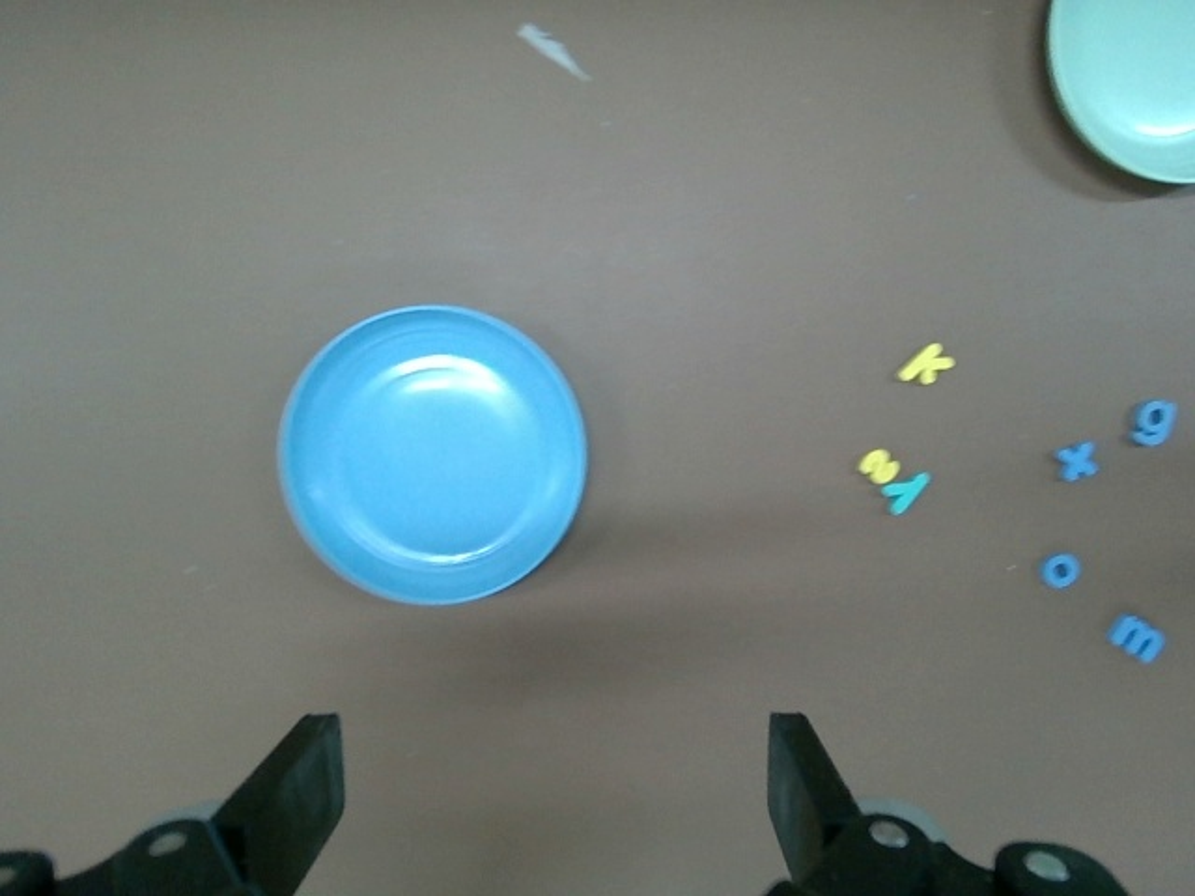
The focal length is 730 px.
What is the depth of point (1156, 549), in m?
0.536
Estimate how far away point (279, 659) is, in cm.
51.0
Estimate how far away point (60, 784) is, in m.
0.511
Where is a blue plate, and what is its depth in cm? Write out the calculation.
Location: (434, 434)
Endpoints: (279, 455), (585, 455)
Apparent size = 585 − 279 = 306 px
Real size ≈ 20.1 cm
Distance from the camera = focal length × real size ÷ apparent size = 730 × 20.1 ÷ 306 = 48.0 cm
